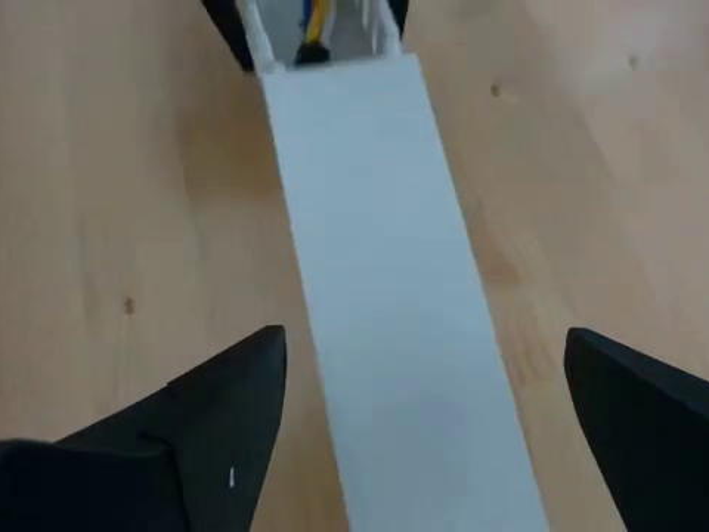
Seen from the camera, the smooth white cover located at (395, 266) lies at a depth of 5.4 in.
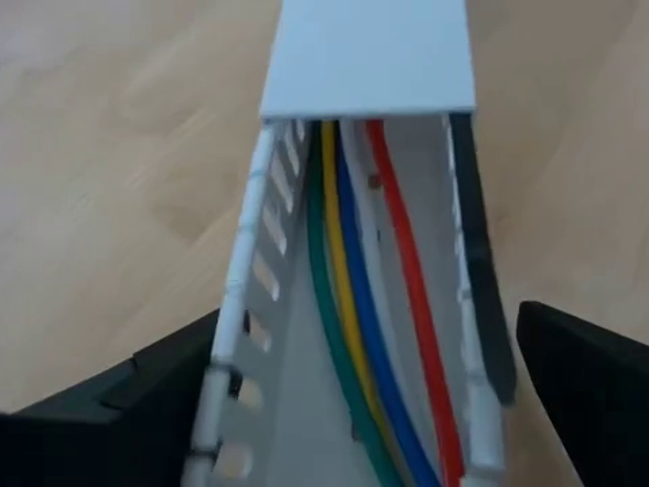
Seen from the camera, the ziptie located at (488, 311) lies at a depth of 3.2 in.
